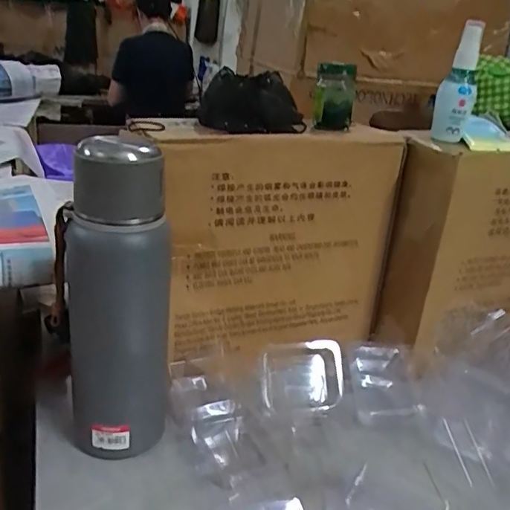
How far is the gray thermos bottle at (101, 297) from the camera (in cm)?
45.1
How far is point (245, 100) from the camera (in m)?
0.498
